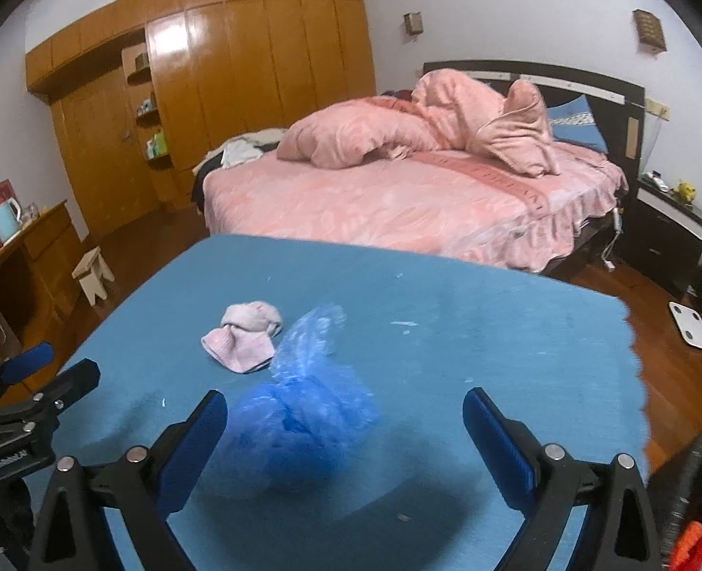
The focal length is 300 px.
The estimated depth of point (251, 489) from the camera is 13 cm.
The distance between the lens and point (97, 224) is 239 cm.
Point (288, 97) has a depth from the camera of 253 cm.
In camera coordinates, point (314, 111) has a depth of 276 cm.
